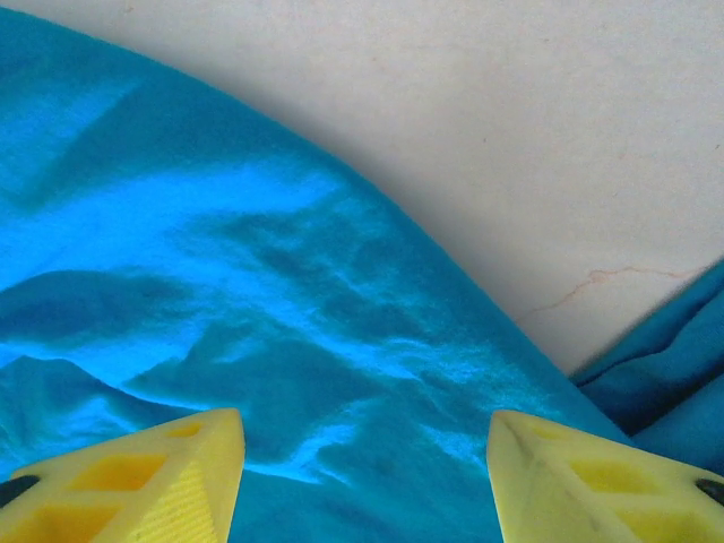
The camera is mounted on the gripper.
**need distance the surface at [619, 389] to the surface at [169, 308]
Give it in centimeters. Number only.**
15.4

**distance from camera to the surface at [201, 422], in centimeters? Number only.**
8.3

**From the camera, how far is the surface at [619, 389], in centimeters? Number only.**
13.7

